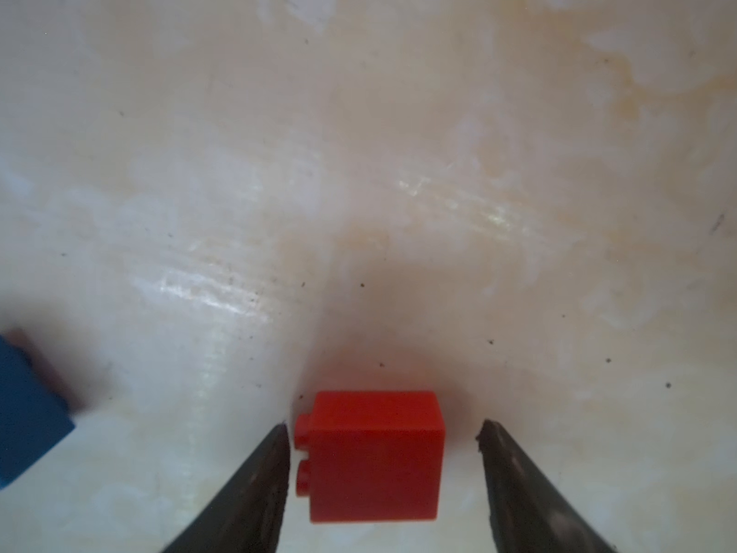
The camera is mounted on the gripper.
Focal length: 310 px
Q: How far does pixel (x=724, y=413) lie from the point of view of this shot? Use a full sentence.
A: From where the picture was taken, pixel (x=724, y=413) is about 10.6 cm away.
Q: Camera distance of pixel (x=373, y=192)? Use a full sentence.
A: The depth of pixel (x=373, y=192) is 8.5 cm.
Q: Which is the far one, pixel (x=451, y=83) or pixel (x=120, y=375)? Use a full sentence.
A: Measured from the camera, the farther of pixel (x=451, y=83) and pixel (x=120, y=375) is pixel (x=120, y=375).
Q: Say the depth of pixel (x=377, y=309). Use a full sentence.
A: In this image, the depth of pixel (x=377, y=309) is roughly 9.4 cm.
